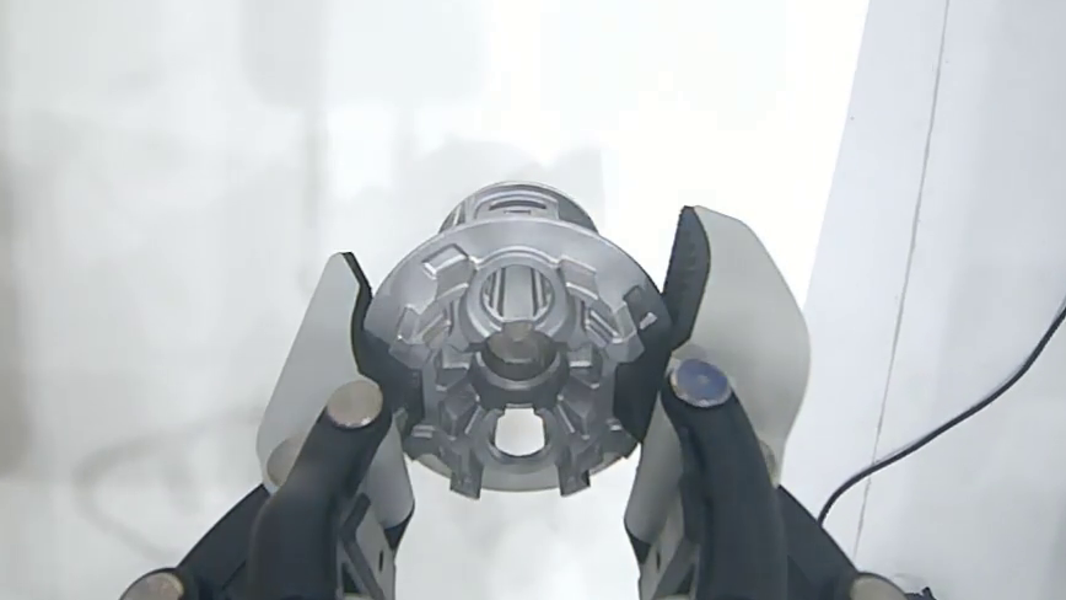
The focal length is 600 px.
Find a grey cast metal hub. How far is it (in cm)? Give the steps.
Location: (518, 307)
Opposite edges: (414, 250), (621, 457)
Apparent size = √((621 − 414)² + (457 − 250)²) = 293 px
Real size ≈ 5.1 cm
Depth = focal length × real size ÷ apparent size = 600 × 5.1 ÷ 293 = 10.4 cm
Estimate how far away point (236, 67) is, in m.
0.174
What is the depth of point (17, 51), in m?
0.167
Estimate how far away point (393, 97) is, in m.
0.180
